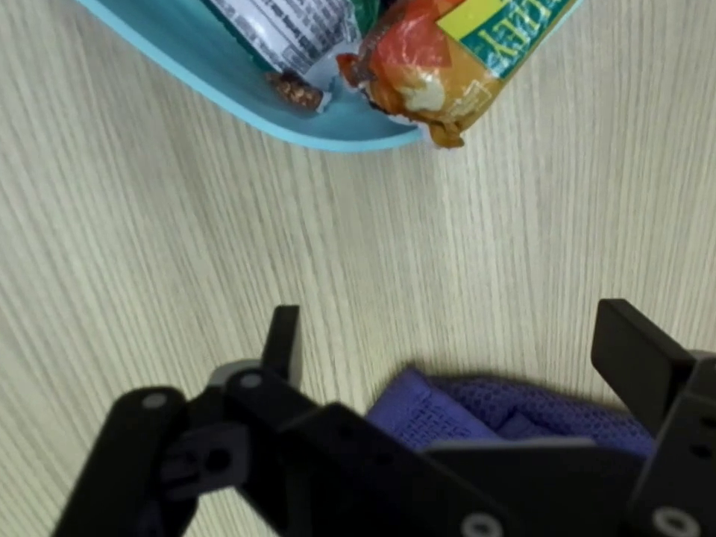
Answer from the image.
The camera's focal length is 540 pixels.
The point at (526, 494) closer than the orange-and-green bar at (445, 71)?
Yep
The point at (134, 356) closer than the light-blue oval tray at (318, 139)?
Nope
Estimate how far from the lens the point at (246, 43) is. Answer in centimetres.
16.2 centimetres
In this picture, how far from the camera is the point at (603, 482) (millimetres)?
86 millimetres
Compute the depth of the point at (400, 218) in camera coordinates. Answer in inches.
9.0 inches
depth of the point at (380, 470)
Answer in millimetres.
81 millimetres
